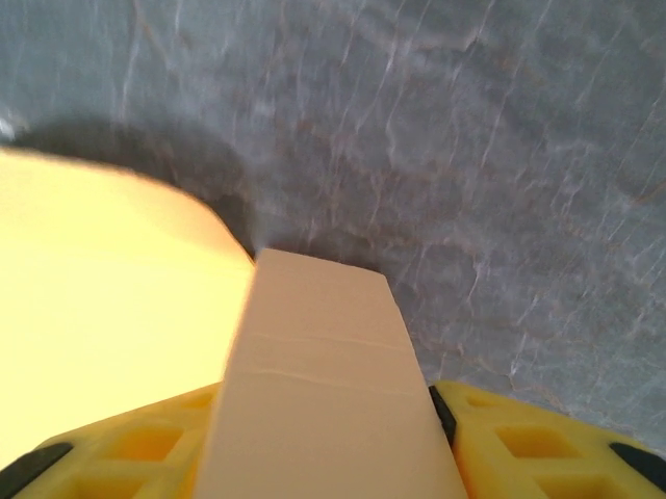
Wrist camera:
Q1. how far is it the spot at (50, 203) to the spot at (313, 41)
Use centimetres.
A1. 8.5 centimeters

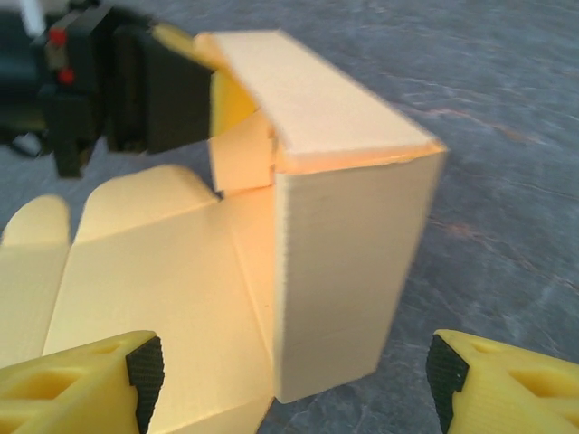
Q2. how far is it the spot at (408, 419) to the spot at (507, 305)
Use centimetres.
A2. 9.0 centimeters

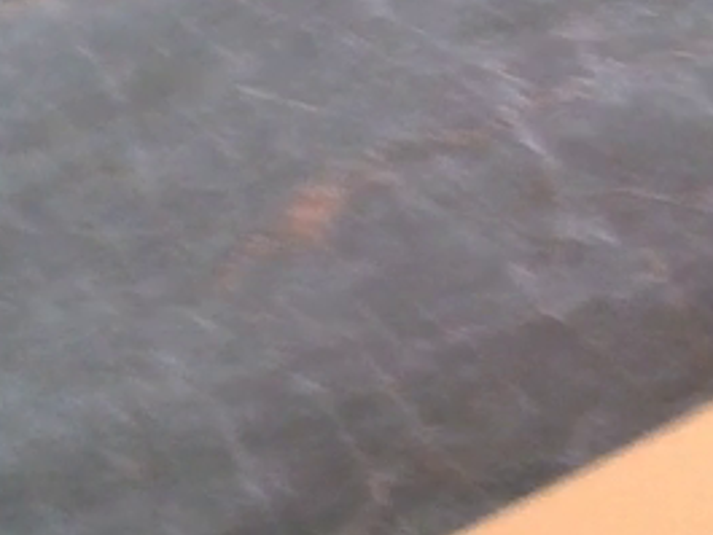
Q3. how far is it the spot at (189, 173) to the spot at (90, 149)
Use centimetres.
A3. 2.5 centimeters

